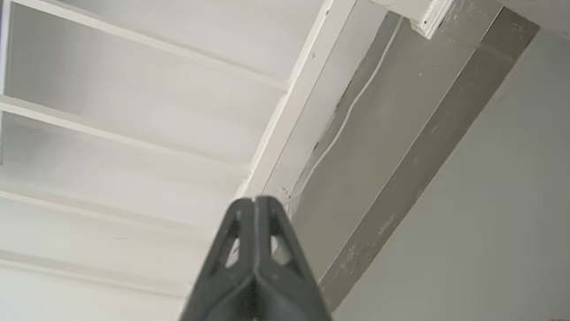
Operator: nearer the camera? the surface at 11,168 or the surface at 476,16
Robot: the surface at 476,16
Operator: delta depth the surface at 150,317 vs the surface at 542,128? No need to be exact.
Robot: about 17 inches
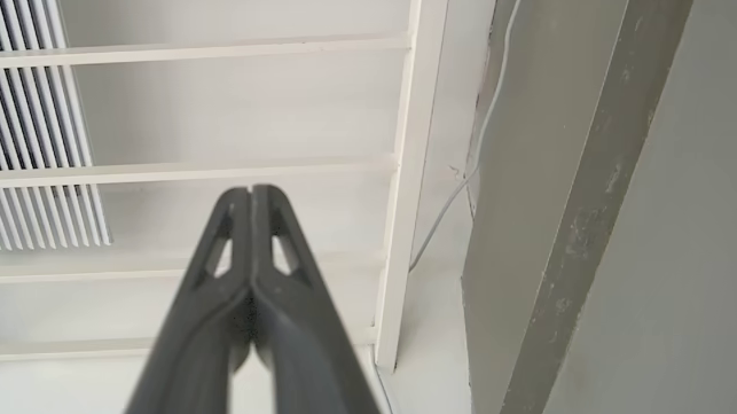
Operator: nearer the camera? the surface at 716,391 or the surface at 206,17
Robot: the surface at 716,391
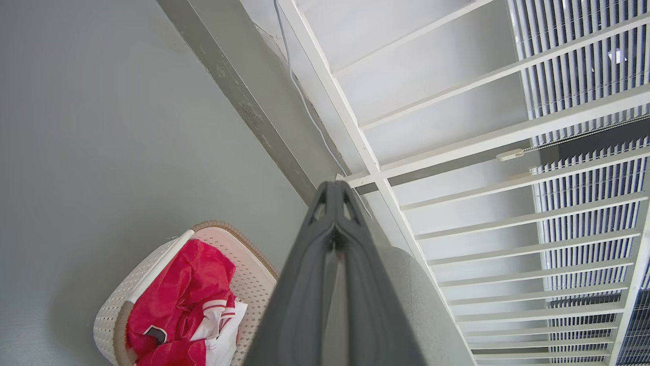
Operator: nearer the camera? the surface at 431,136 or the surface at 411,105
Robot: the surface at 411,105
